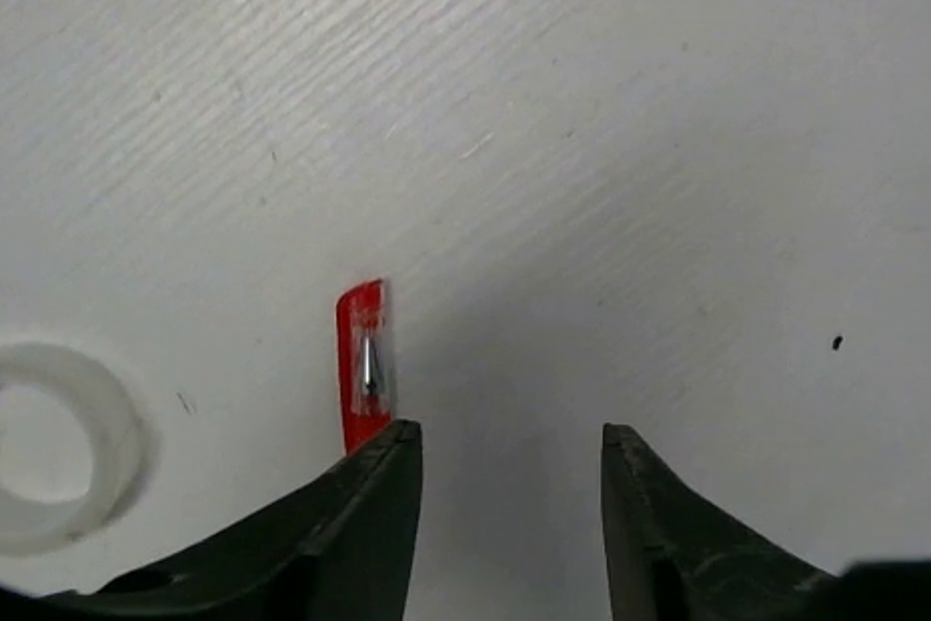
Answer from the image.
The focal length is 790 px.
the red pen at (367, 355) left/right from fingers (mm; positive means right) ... -40
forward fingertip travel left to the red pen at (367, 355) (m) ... 0.050
